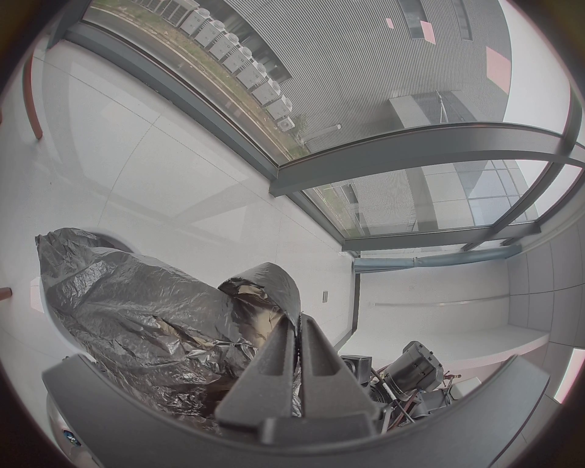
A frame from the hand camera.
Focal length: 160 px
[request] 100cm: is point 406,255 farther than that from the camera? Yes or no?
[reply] Yes.
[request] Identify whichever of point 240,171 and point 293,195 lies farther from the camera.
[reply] Between point 240,171 and point 293,195, the object deeper in the scene is point 293,195.
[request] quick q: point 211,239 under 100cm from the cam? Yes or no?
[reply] Yes.
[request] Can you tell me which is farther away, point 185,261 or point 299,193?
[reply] Of point 185,261 and point 299,193, the camera is farther from point 299,193.
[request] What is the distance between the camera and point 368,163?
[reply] Point 368,163 appears at a camera distance of 59.6cm.
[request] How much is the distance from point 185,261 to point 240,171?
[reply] Measured in 3D, the distance from point 185,261 to point 240,171 is 47.4cm.
